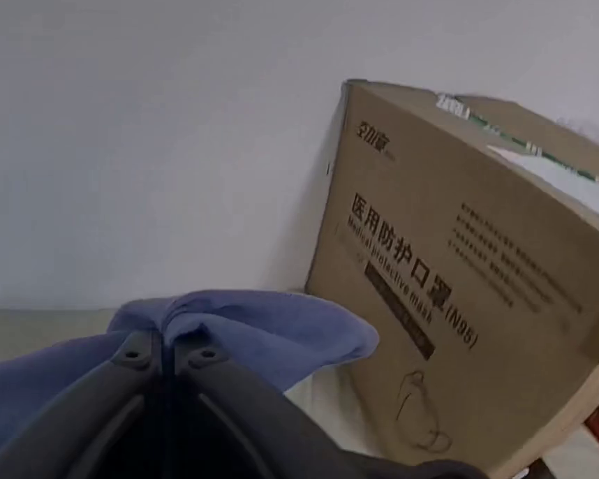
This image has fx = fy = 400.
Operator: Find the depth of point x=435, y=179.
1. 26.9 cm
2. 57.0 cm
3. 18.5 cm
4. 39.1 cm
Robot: 2. 57.0 cm
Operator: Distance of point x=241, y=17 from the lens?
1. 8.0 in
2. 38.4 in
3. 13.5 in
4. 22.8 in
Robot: 4. 22.8 in
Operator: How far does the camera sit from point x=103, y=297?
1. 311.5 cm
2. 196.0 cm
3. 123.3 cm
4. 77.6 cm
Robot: 4. 77.6 cm
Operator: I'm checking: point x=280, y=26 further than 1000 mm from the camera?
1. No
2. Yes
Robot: 1. No
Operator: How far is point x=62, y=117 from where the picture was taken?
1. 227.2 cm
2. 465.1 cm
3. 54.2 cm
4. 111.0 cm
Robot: 3. 54.2 cm
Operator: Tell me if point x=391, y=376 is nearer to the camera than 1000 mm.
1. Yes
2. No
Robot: 1. Yes
